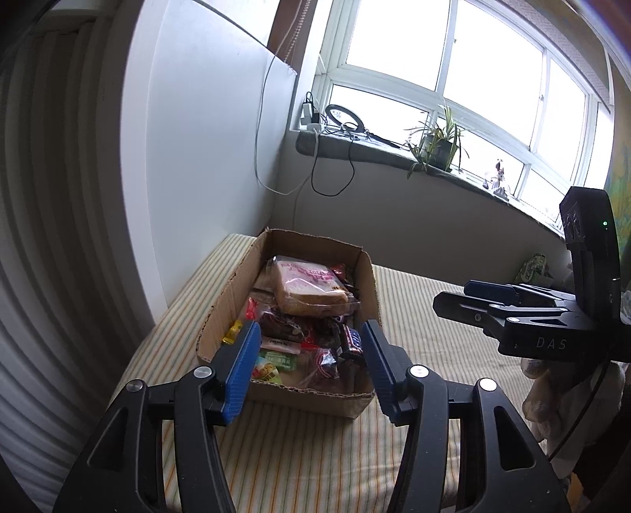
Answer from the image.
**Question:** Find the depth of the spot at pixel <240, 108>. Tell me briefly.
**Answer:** Roughly 35.2 centimetres.

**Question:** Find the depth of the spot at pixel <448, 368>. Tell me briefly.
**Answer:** Roughly 28.5 centimetres.

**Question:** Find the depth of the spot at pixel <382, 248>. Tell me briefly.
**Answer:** Roughly 86.1 centimetres.

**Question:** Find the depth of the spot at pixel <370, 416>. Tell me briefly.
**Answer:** Roughly 21.6 centimetres.

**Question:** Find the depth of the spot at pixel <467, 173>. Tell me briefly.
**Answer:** Roughly 129.2 centimetres.

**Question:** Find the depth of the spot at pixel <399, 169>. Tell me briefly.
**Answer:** Roughly 71.5 centimetres.

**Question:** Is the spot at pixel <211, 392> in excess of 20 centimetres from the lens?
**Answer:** No

